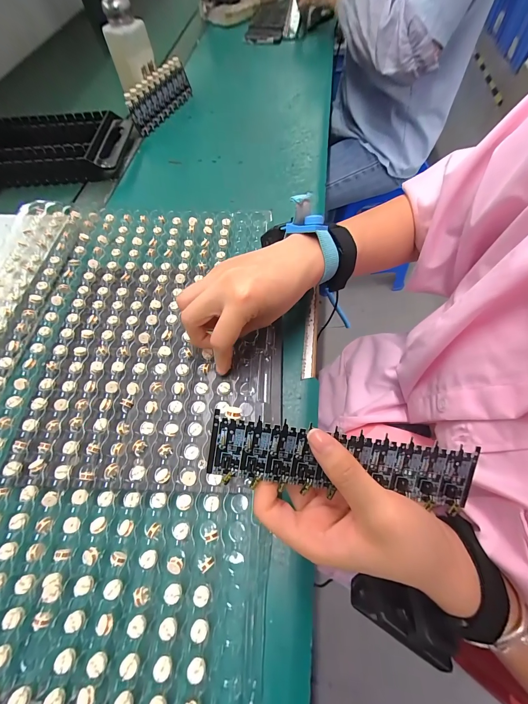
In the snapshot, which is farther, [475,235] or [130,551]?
[475,235]

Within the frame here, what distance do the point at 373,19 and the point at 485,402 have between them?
0.770m

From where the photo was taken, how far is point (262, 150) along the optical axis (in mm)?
441

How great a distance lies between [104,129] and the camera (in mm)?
448

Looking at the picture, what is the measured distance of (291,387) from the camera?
26.8 centimetres

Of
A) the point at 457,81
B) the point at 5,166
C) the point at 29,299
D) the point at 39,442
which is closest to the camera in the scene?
the point at 39,442

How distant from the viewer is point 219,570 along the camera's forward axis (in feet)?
0.632

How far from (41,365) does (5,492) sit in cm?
10.7

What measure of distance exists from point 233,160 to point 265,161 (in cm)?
5.2

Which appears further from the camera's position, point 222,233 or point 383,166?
point 383,166

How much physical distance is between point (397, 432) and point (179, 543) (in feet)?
0.810

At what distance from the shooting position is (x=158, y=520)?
0.673 ft

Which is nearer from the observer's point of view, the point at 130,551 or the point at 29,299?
the point at 130,551

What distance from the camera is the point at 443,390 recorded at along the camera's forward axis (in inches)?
9.52

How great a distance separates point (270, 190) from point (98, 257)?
0.253 m

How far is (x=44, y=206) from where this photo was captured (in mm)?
344

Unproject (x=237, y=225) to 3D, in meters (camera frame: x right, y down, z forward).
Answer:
(-0.032, -0.154, 0.344)

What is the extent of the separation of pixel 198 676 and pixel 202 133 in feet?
2.097

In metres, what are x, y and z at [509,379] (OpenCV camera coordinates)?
(0.165, 0.019, 0.190)

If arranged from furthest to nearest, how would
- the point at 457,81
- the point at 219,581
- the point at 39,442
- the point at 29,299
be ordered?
the point at 457,81, the point at 29,299, the point at 39,442, the point at 219,581

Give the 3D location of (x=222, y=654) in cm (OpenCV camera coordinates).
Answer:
(-2.5, 18.7, 17.4)

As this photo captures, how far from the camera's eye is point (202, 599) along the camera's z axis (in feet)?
0.609

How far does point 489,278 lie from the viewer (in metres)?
0.194
